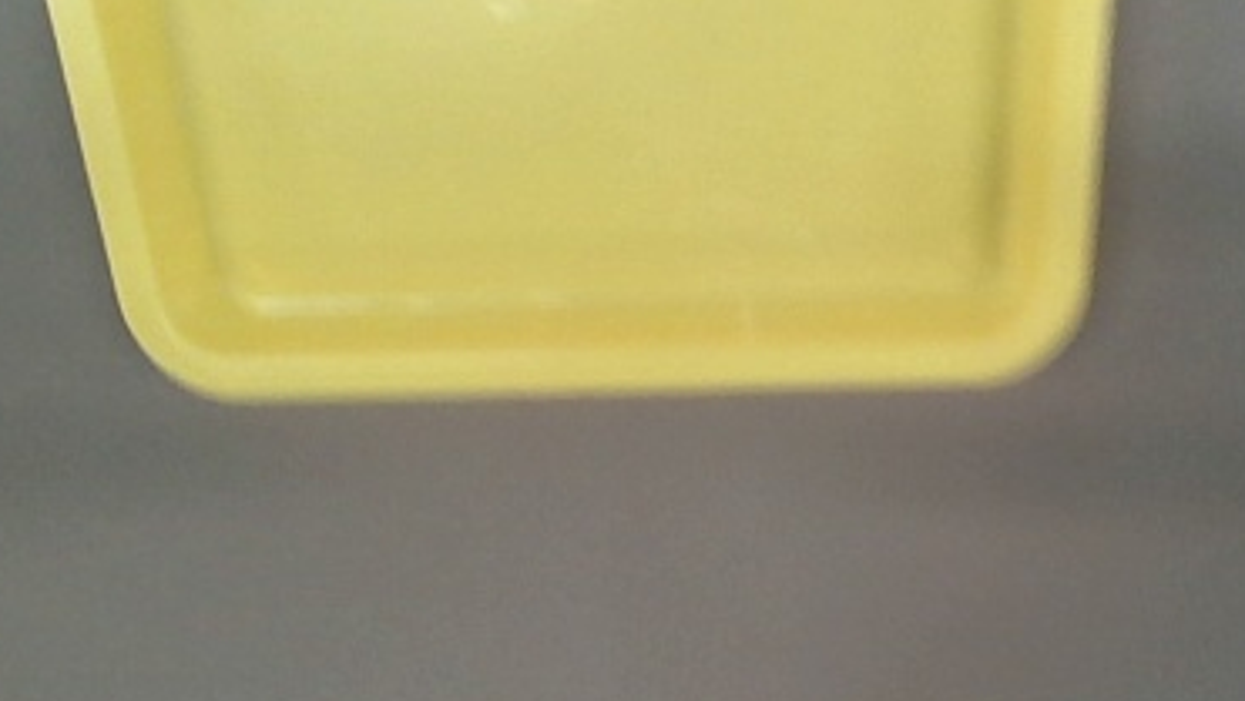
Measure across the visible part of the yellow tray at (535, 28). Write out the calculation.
Actual size ≈ 34.0 cm
Edge pixels: (58, 36), (1105, 36)
Size in the image = 1105 - 58 = 1047 px
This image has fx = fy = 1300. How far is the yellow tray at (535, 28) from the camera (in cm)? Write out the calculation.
Depth = focal length * actual size / size in the image = 1300 * 34.0 / 1047 = 42.2 cm
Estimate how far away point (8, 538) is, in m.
0.519
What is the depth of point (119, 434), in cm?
50.0
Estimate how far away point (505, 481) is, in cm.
50.8
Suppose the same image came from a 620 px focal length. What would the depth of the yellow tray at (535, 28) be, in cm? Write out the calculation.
Depth = focal length * actual size / size in the image = 620 * 34.0 / 1047 = 20.1 cm
